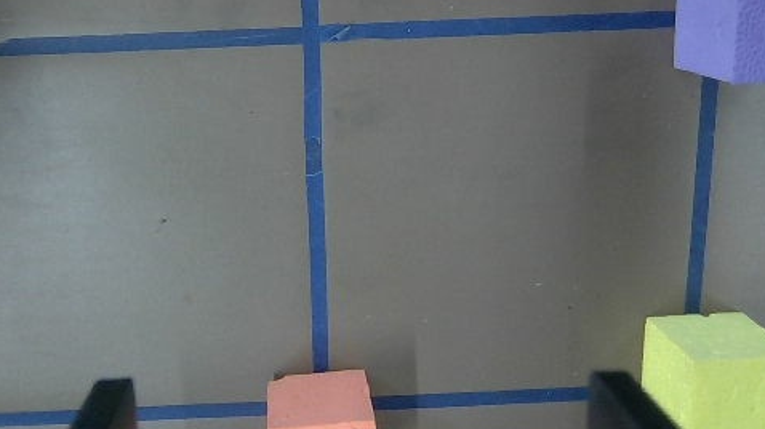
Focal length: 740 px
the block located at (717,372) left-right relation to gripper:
Right
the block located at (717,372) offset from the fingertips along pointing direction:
0.242 m
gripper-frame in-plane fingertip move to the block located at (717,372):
Right: 0.216 m; down: 0.104 m
